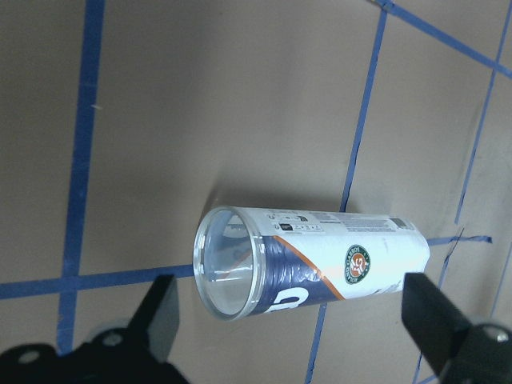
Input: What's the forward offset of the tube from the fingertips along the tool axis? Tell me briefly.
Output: The along-axis distance from the fingertips to the tube works out to 87 millimeters.
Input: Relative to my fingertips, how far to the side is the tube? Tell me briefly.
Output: The off-center distance of the tube from the gripper centerline is 20 millimeters right.
